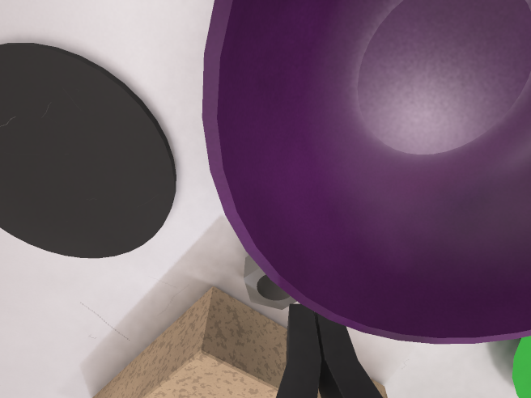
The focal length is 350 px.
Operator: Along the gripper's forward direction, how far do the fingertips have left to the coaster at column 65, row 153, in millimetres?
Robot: 17
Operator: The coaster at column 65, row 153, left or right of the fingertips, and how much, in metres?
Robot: 0.09 left
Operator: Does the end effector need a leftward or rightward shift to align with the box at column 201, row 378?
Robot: left
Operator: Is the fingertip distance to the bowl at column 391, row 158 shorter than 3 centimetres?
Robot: No.
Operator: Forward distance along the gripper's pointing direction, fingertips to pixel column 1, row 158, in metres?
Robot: 0.02
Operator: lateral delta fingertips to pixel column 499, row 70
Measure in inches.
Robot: 2 right
